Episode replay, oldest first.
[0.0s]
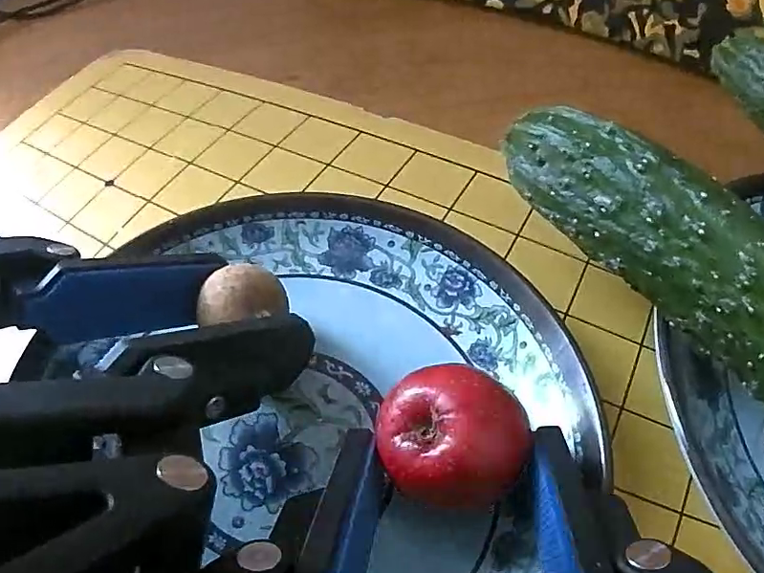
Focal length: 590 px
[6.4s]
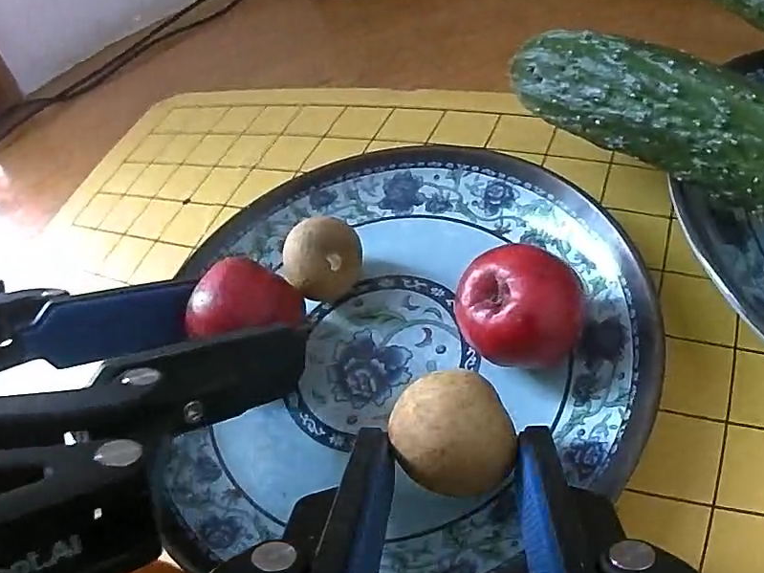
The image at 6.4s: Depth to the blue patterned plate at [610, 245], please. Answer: Approximately 156 mm
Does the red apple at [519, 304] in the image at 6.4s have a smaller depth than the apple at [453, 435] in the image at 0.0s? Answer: No
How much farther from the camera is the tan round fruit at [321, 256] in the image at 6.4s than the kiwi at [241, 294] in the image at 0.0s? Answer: 30 mm
